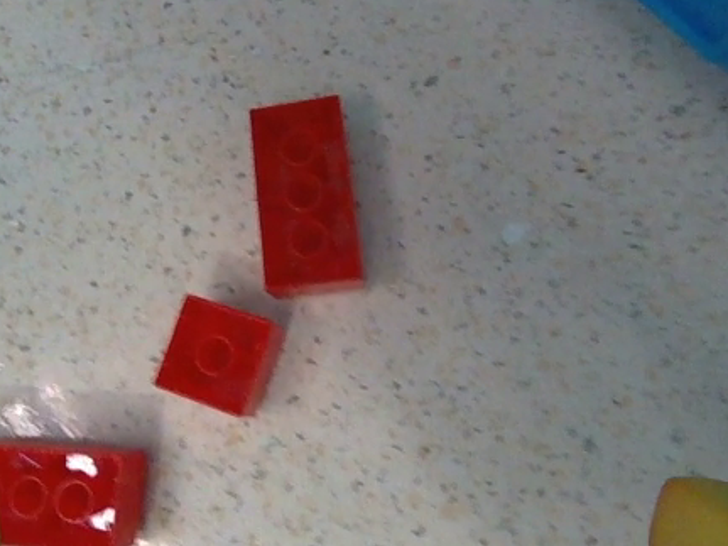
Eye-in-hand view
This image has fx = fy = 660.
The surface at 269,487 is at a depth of 0.22m.
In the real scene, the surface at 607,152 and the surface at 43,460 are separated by 0.21m, point to point.
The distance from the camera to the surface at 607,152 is 0.23m.
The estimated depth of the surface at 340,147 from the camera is 0.22m.
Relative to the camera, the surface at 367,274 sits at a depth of 0.23m.
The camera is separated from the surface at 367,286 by 0.23m.
